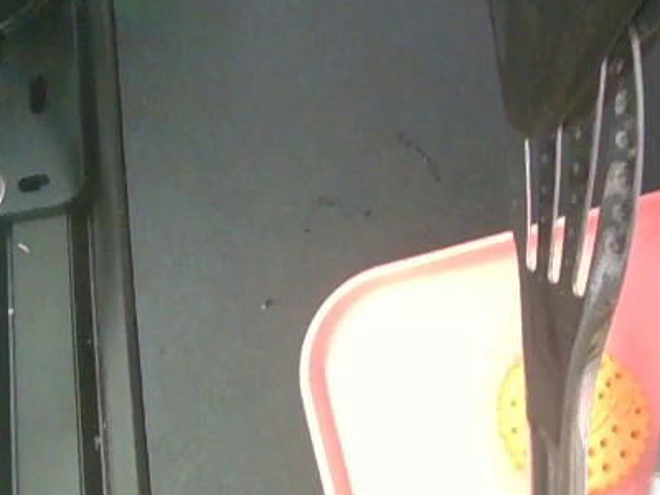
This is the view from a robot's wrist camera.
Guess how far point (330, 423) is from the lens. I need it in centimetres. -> 23.6 cm
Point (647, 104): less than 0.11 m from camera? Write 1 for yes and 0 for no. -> 0
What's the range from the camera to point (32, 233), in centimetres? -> 26.4 cm
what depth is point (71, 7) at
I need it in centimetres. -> 27.7 cm
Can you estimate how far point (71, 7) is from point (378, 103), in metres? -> 0.124 m
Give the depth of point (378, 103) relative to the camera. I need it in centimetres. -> 26.8 cm
